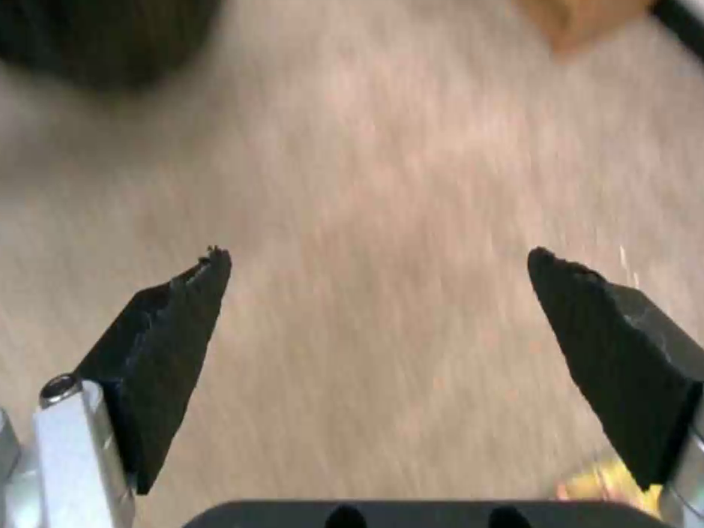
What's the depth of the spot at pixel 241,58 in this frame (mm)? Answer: 457
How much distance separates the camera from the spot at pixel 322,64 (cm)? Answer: 48.6
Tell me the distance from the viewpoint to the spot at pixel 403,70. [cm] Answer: 51.6
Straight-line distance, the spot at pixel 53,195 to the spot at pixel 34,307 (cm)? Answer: 8.7
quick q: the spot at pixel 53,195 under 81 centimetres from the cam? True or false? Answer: true
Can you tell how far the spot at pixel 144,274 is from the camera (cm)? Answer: 33.3
